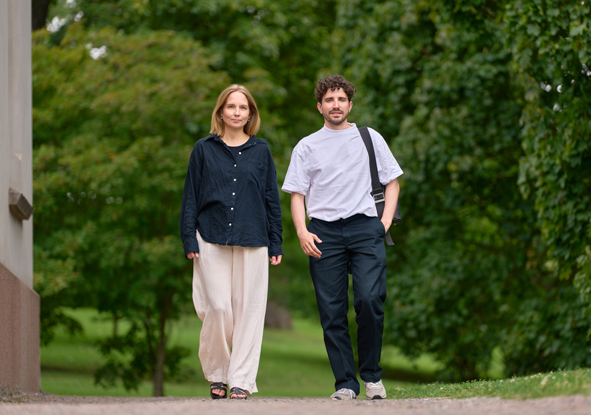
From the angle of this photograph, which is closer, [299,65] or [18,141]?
[18,141]

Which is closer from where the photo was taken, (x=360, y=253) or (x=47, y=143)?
(x=360, y=253)

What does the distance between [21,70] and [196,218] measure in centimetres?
595

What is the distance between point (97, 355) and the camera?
152 feet

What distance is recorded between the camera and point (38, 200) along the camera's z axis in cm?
2387

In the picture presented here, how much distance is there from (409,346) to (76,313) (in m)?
38.7

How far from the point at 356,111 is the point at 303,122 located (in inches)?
295

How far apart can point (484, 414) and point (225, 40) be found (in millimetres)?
25852

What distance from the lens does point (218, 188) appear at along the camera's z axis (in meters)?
10.3

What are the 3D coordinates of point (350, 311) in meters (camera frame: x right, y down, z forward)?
(1.39, 2.65, 37.97)

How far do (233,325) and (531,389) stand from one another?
2.80m

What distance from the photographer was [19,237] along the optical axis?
49.7ft

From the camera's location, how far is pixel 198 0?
3087 centimetres

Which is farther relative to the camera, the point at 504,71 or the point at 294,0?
the point at 294,0

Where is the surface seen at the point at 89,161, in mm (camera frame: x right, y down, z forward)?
(-3265, -739, 23719)

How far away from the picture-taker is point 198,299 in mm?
10359

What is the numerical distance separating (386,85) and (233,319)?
18.4 meters

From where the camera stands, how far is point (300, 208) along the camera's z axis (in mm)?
10531

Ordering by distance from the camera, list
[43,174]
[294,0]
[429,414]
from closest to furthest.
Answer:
[429,414] → [43,174] → [294,0]

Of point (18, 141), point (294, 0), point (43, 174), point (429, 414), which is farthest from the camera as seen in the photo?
point (294, 0)

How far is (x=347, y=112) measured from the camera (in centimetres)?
1063

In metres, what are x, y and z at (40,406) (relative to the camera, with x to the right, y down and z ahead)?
(-1.40, 1.09, 8.23)

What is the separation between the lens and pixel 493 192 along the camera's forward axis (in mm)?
27266
